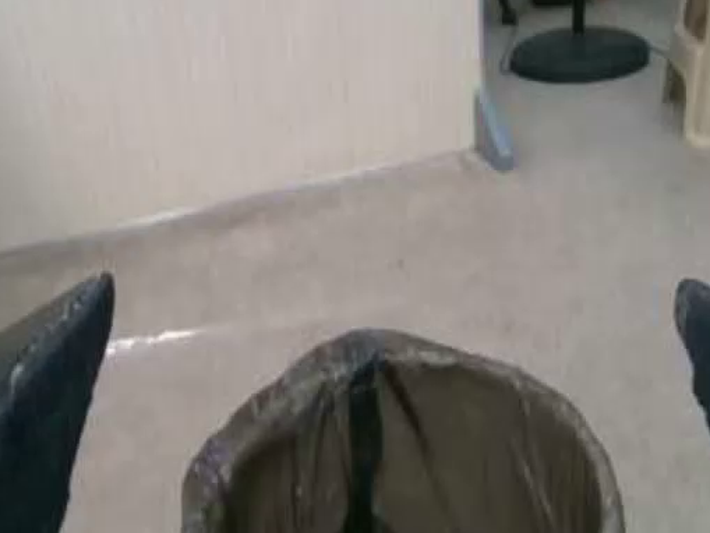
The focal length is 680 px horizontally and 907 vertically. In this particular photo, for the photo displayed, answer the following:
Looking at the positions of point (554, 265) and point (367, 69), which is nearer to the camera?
point (554, 265)

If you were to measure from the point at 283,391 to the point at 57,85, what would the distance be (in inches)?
41.85

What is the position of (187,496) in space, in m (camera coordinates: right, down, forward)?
(-0.098, 0.102, 0.398)

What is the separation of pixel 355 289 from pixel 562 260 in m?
0.346

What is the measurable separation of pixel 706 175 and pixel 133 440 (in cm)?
111.4

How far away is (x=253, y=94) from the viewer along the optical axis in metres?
1.436

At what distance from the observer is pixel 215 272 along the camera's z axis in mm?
1241

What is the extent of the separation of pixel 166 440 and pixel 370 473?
0.452m

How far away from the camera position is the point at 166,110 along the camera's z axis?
1.402 meters

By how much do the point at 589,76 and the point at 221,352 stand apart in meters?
1.270

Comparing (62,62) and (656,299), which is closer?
(656,299)

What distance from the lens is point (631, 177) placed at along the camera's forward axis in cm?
137.5

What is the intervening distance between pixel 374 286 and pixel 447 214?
0.834ft

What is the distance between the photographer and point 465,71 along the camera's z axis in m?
1.531

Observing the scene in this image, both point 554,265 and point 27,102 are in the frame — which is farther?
point 27,102

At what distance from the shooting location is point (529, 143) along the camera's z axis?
5.178 feet

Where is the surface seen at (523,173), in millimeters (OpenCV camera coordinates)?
(352, -144, 1454)

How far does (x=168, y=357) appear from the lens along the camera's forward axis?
1.043 metres

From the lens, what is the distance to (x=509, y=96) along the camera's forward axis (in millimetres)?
1838

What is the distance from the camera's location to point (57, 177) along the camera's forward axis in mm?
1385

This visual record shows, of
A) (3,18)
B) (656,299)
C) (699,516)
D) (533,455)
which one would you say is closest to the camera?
(533,455)

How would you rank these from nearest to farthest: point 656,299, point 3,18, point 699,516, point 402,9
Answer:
1. point 699,516
2. point 656,299
3. point 3,18
4. point 402,9

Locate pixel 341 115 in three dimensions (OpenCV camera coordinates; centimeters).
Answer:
(-2.9, -24.4, 149.1)
